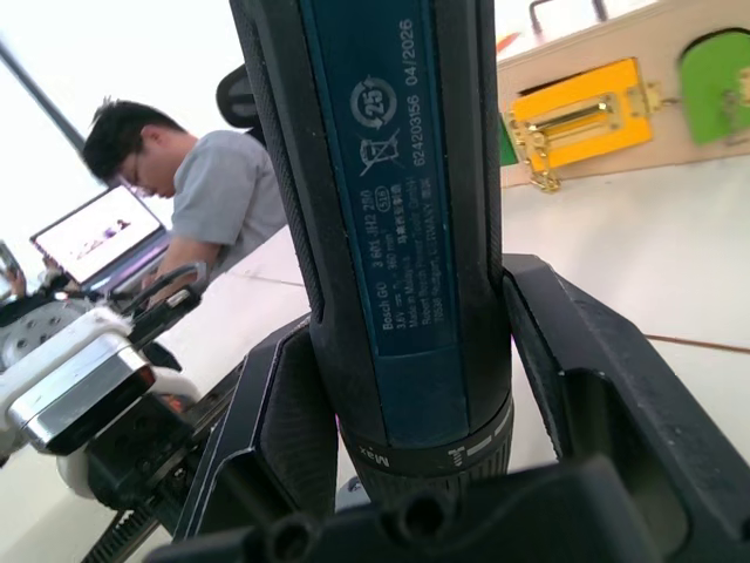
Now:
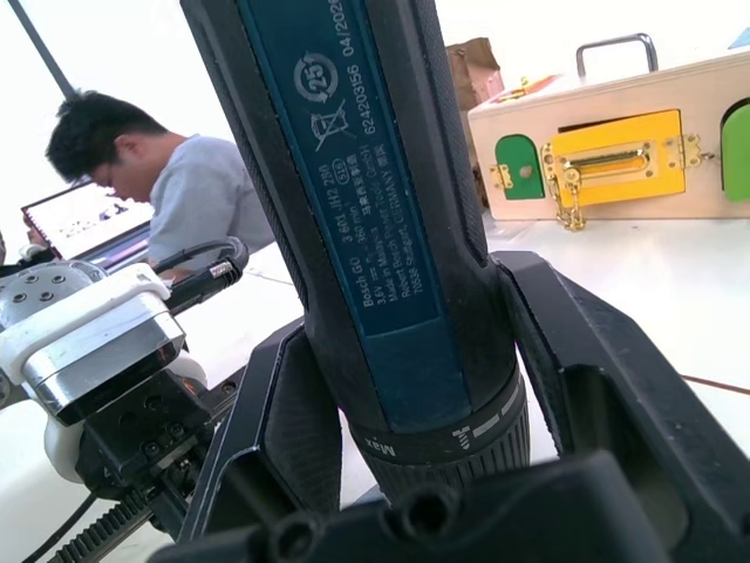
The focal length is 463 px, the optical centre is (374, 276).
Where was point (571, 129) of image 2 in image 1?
[531, 92]
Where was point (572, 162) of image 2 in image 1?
[537, 125]
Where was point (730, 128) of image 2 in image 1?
[688, 70]
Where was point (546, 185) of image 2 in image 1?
[517, 151]
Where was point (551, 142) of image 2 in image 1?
[513, 107]
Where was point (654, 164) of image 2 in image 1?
[618, 116]
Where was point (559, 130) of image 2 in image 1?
[520, 94]
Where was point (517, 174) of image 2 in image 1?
hidden
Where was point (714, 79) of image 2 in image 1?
[665, 21]
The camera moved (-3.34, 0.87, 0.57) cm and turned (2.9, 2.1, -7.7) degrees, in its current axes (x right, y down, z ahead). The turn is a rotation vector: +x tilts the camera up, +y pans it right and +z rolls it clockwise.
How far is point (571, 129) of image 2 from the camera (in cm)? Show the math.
Match in image 1: (531, 92)
Lens distortion: small
Corrected for the turn = (531, 92) rotated by (-2.9, -2.1, 7.7) degrees = (531, 141)
Disparity in x = 531 − 571 = -40 px
Pixels from centre = 531 − 374 = 157 px
Depth = (focal length × move right − pixels from centre × move ahead) / disparity = (463 × (-3.34) − 157 × 0.57) / (-40) = (-1546.42 − 89.49) / (-40) = -1635.91 / (-40) = 40.9 cm
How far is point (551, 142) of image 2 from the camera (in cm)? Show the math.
Match in image 1: (513, 107)
Lens distortion: small
Corrected for the turn = (513, 107) rotated by (-2.9, -2.1, 7.7) degrees = (512, 153)
Disparity in x = 512 − 551 = -39 px
Pixels from centre = 512 − 374 = 138 px
Depth = (focal length × move right − pixels from centre × move ahead) / disparity = (463 × (-3.34) − 138 × 0.57) / (-39) = (-1546.42 − 78.66) / (-39) = -1625.08 / (-39) = 41.7 cm
